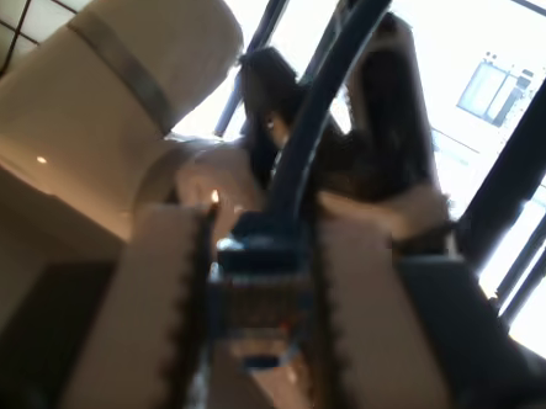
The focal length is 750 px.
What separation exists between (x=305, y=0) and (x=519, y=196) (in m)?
1.171

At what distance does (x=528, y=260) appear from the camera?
8.176 ft

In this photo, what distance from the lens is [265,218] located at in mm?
133

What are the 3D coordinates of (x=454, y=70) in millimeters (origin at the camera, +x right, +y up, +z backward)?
(797, 586, -3342)

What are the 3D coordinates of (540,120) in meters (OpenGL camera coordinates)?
(0.798, 0.251, -2.267)

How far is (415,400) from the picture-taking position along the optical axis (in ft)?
0.247

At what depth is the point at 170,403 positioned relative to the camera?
75 millimetres

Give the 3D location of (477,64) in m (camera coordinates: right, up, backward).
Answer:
(0.871, 0.594, -3.241)

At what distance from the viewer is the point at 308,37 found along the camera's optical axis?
2.969 m

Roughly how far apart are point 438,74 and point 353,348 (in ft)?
11.368

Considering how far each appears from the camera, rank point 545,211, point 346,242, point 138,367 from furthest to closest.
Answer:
point 545,211, point 346,242, point 138,367

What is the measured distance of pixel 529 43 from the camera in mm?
3034

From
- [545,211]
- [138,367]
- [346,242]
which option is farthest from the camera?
[545,211]

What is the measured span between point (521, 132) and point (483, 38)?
1.031m

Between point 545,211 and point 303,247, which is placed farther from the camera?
point 545,211

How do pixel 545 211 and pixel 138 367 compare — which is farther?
pixel 545 211

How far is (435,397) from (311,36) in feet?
9.752

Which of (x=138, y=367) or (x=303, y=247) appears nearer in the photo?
(x=138, y=367)

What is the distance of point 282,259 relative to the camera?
11.6 cm

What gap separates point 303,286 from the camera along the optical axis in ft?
0.362

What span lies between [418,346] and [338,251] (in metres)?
0.026

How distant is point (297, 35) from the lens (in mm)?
2971

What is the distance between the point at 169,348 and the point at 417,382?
2.7 centimetres
